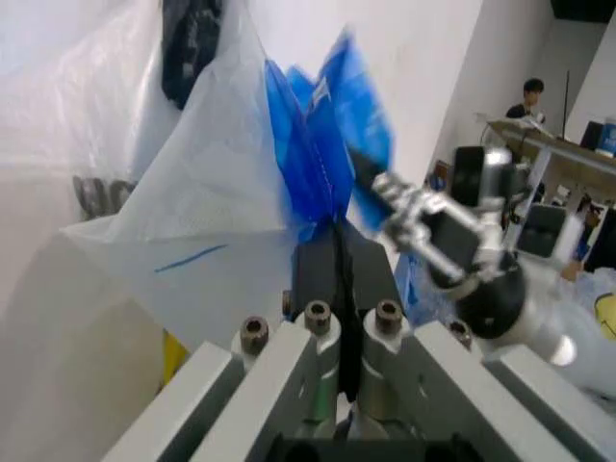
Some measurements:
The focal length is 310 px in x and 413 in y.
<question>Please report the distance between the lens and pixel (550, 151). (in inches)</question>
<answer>55.8 in</answer>
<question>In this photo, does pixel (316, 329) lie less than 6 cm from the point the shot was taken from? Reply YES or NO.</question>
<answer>NO</answer>
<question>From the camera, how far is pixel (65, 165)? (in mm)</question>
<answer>188 mm</answer>
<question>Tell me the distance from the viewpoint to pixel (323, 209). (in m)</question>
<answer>0.136 m</answer>
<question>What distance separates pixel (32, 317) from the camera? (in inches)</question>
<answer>7.6 in</answer>
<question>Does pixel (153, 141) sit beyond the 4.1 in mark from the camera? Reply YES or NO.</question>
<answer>YES</answer>
